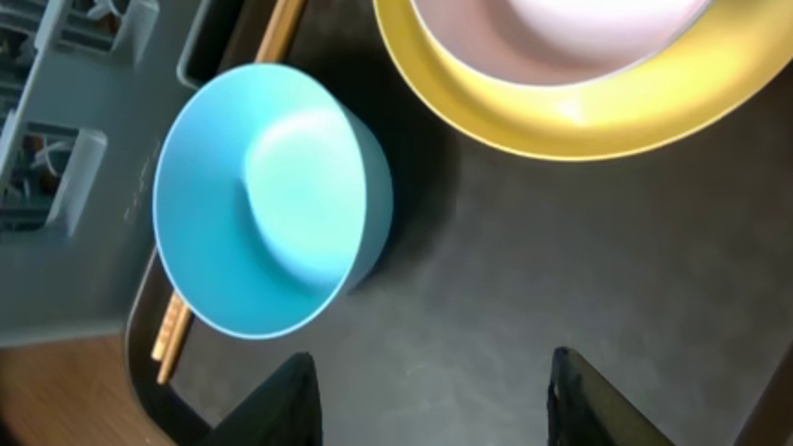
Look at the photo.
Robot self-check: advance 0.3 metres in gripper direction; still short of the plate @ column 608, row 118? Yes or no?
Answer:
No.
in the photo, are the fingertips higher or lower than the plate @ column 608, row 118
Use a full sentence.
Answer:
In the photo, the fingertips appear lower than the plate @ column 608, row 118.
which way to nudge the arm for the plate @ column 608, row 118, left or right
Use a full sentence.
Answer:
To line up with the plate @ column 608, row 118, the gripper must shift right.
